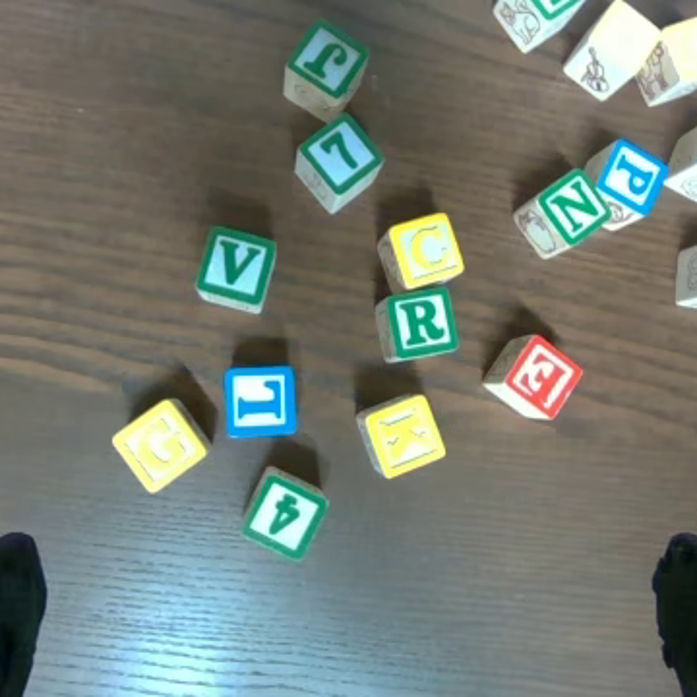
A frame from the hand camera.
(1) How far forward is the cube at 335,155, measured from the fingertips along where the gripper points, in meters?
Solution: 0.228
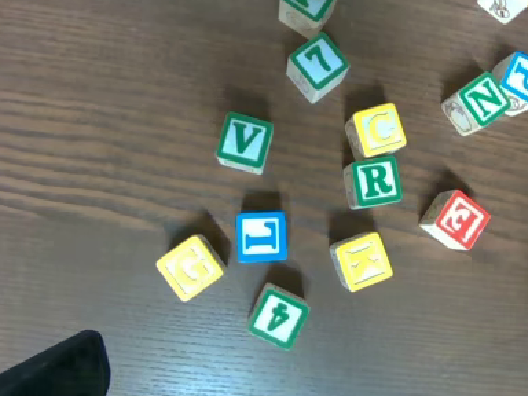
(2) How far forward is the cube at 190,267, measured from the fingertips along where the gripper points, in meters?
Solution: 0.154
